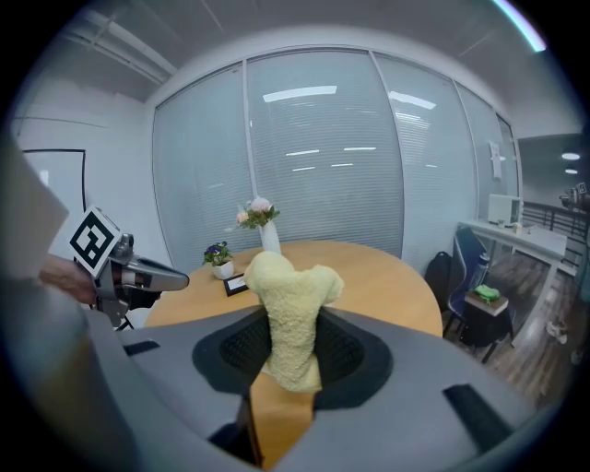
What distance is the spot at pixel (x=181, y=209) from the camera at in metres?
around 0.990 m
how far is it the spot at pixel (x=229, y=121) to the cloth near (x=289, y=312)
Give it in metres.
around 1.276 m
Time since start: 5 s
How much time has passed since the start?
5 seconds have passed since the start.
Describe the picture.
A gripper holds a pale yellow fluffy cloth over a round wooden table with flowers, in an office with glass partitions, while another gripper with a square marker is at the left.
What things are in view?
Yellow cloth, grippers, round table, flowers in a white vase, small potted plant, black-and-white marker, glass partitions, chair, white desk
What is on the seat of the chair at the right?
A box with something green on top
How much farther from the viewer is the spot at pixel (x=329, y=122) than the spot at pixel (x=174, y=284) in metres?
around 0.622 m
